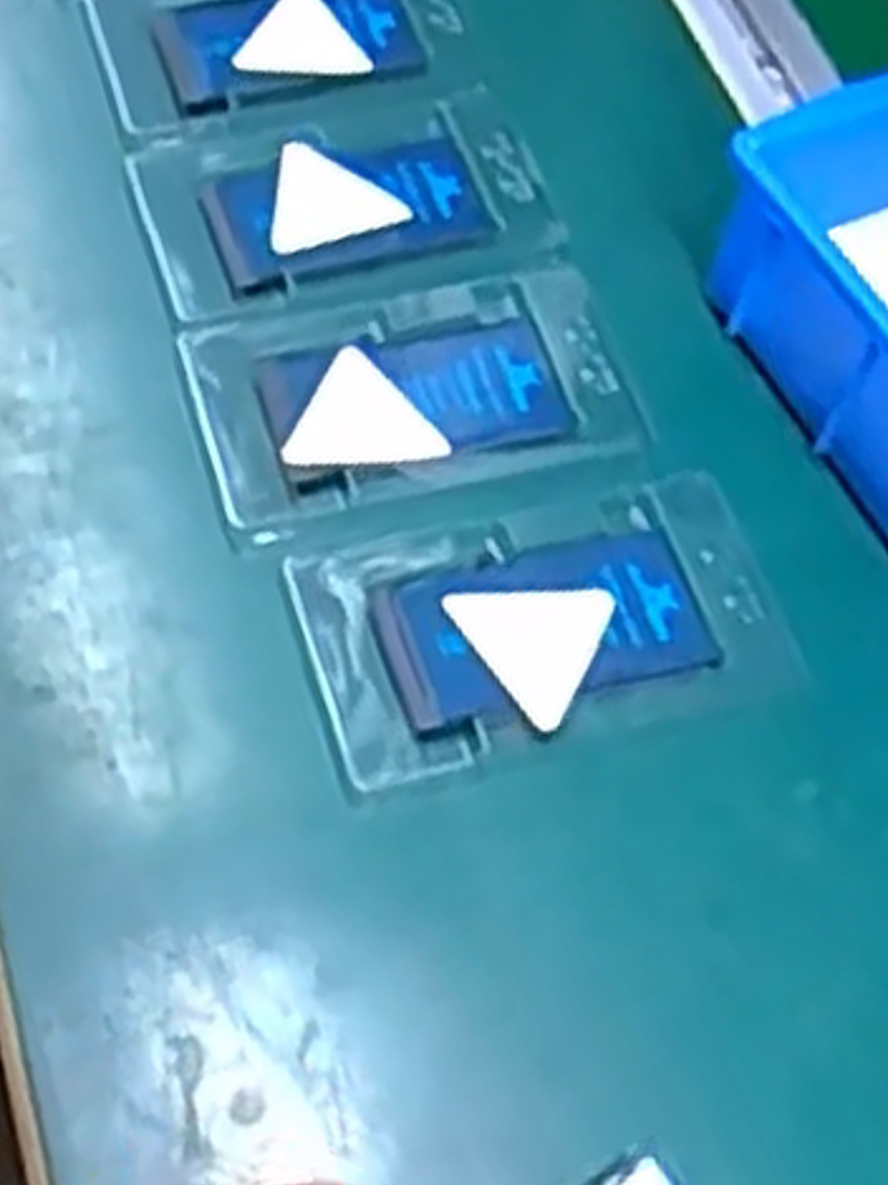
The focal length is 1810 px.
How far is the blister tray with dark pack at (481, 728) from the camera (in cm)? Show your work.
Opposite edges: (312, 681), (755, 563)
Physical size ≈ 12.4 cm
Apparent size = √((755 - 312)² + (681 - 563)²) = 458 px
Distance = focal length · physical size / apparent size = 1810 · 12.4 / 458 = 49.0 cm
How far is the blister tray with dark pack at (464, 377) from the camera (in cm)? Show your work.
Opposite edges: (203, 452), (607, 342)
Physical size ≈ 12.4 cm
Apparent size = √((607 - 203)² + (452 - 342)²) = 419 px
Distance = focal length · physical size / apparent size = 1810 · 12.4 / 419 = 53.6 cm
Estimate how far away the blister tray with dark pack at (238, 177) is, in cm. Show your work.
Opposite edges: (148, 241), (532, 155)
Physical size ≈ 12.6 cm
Apparent size = √((532 - 148)² + (241 - 155)²) = 394 px
Distance = focal length · physical size / apparent size = 1810 · 12.6 / 394 = 57.9 cm
